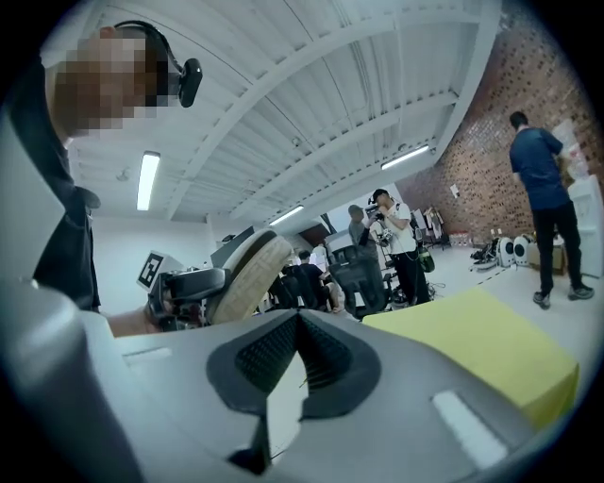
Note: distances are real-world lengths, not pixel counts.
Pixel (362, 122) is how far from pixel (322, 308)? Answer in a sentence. The actual distance between pixel (322, 308) and pixel (362, 122) is close to 3.1 meters.
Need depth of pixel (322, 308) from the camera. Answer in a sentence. From where the picture was taken, pixel (322, 308) is about 2.1 meters away.
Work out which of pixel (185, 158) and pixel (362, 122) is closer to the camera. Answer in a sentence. From the camera's viewpoint, the closer of pixel (185, 158) and pixel (362, 122) is pixel (185, 158).
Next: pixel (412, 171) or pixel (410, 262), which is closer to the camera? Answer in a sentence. Comparing pixel (412, 171) with pixel (410, 262), the nearer to the camera is pixel (410, 262).
